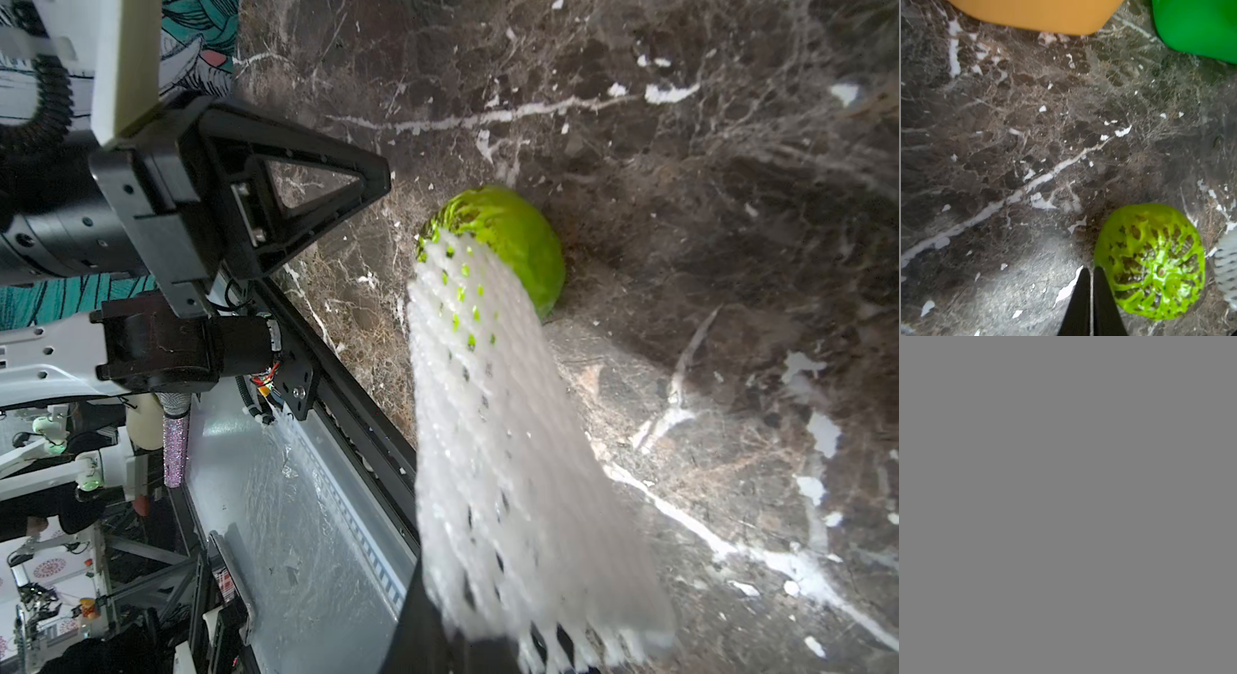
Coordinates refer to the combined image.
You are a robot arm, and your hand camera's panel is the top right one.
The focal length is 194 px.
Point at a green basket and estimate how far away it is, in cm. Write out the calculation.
Position in the image: (1149, 260)
Opposite edges: (1094, 263), (1205, 261)
Span in the image = √((1205 - 1094)² + (263 - 261)²) = 111 px
True span ≈ 7.0 cm
Depth = focal length · true span / span in the image = 194 · 7.0 / 111 = 12.2 cm
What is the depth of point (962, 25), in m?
0.139
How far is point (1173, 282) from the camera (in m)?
0.114
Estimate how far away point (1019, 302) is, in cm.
14.1
